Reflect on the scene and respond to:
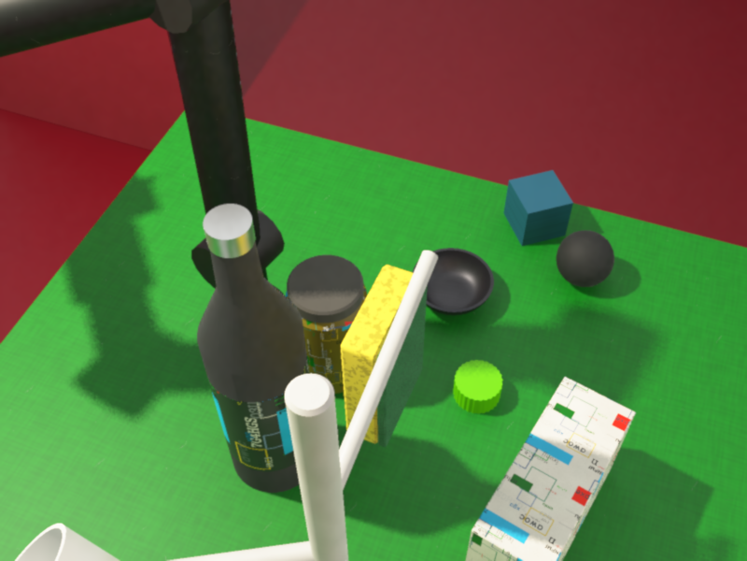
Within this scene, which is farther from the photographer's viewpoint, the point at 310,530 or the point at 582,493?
the point at 582,493

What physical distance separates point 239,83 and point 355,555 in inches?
15.12

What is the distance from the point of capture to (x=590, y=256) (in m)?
0.837

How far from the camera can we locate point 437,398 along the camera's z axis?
2.622 feet

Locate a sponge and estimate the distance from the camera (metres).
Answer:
(369, 350), 0.504 metres

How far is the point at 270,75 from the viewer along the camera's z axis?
93.14 inches

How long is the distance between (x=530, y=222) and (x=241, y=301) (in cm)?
41.0

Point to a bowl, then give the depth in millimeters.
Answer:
(458, 282), 879 millimeters

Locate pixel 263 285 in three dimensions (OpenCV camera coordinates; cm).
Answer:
(-7.3, 0.3, 57.8)

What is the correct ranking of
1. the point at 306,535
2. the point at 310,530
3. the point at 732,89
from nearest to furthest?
1. the point at 310,530
2. the point at 306,535
3. the point at 732,89

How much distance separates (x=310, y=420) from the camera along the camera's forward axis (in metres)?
0.364

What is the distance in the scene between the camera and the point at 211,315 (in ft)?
1.934

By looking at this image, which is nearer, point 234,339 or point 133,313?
point 234,339

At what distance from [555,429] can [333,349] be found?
0.197 m

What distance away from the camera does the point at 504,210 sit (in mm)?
939

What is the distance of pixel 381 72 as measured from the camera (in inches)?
93.26

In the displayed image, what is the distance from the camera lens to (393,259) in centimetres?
90.4

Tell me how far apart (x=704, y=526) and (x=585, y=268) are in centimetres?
25.6

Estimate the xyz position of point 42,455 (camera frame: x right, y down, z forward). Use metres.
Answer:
(-0.293, 0.155, 0.767)
